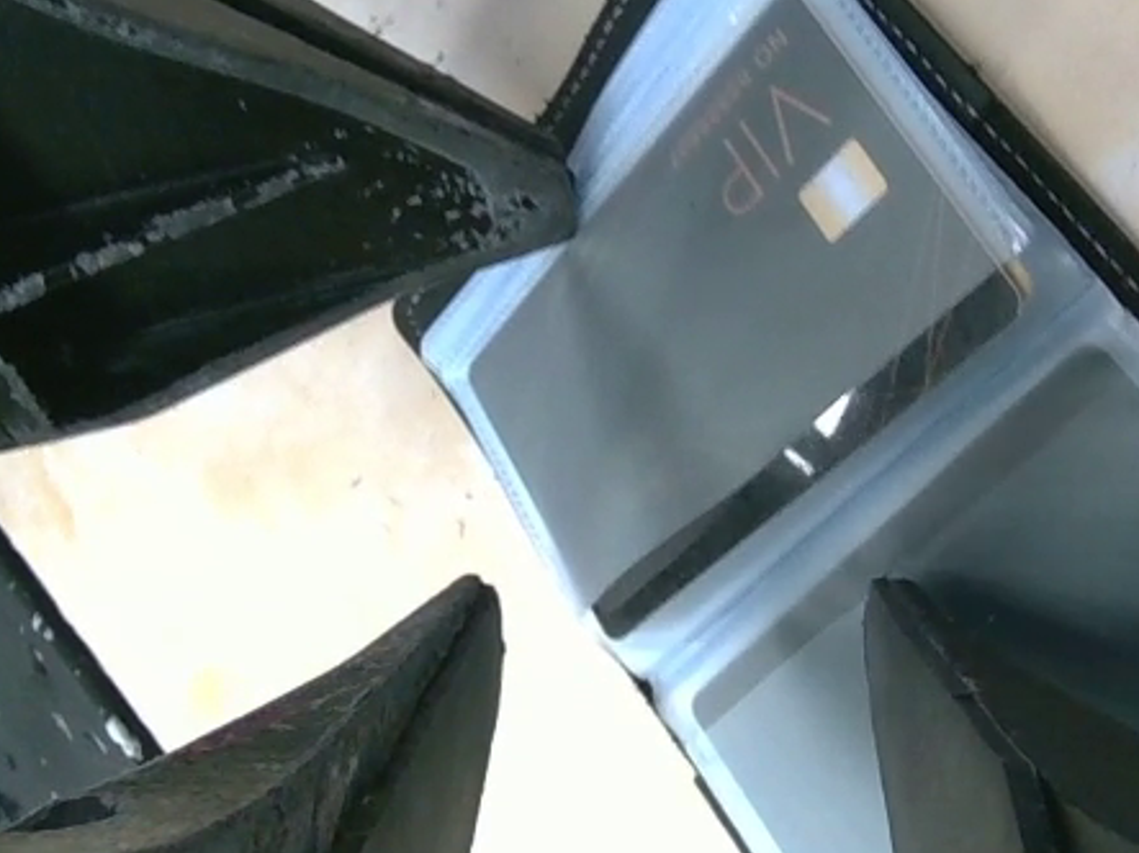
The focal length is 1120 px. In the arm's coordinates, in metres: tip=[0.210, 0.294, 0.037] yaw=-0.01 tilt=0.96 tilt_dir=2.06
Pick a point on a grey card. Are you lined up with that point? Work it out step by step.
Grey card: pixel (775, 255)
Spot straight below the gripper: (763, 575)
Offset right in the image ≈ 0.004 m
Offset up in the image ≈ 0.046 m
Image right, in the arm's axes = (cos(yaw), sin(yaw)) = (cos(-0.01), sin(-0.01)) = (1.000, -0.010)
Image up, in the arm's axes = (-sin(yaw), cos(yaw)) = (0.010, 1.000)
Move = offset right × image right + offset up × image up = 0.004 × (1.000, -0.010) + 0.046 × (0.010, 1.000) = (0.004, 0.046) m
New position = tip + move = (0.210, 0.294) + (0.004, 0.046) = (0.214, 0.340) m
Length of the move = √(0.004² + 0.046²) = 0.046 m
Lined up (within 0.02 m)? 0.046 ≥ 0.02, so no
